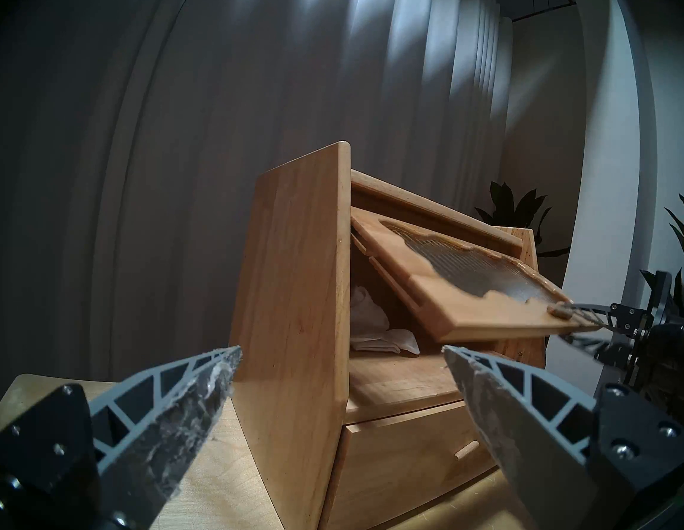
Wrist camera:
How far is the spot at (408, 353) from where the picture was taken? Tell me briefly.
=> Roughly 38.8 cm from the viewpoint.
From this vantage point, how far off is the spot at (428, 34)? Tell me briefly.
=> The camera is 137.3 cm from the spot at (428, 34).
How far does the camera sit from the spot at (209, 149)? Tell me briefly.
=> Roughly 92.6 cm from the viewpoint.
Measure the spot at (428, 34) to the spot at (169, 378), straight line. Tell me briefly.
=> Estimated: 187.4 cm.
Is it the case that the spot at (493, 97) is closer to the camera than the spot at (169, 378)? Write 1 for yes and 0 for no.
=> 0
